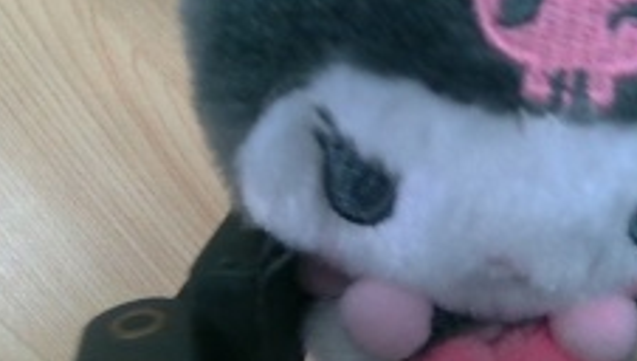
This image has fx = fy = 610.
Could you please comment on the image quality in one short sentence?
The image is rather soft and blurry, with little fine detail.
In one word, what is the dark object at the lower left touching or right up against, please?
Plush
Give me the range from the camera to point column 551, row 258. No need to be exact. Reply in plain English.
About 65 mm from the camera.
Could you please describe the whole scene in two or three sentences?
A plush character with a white face, a dark furry hood and a pink skull emblem fills much of the view, with pink pom-poms below its face. Behind it is a light wood-grain surface. A dark object with a round, ring-like detail is at the lower left, next to the toy.
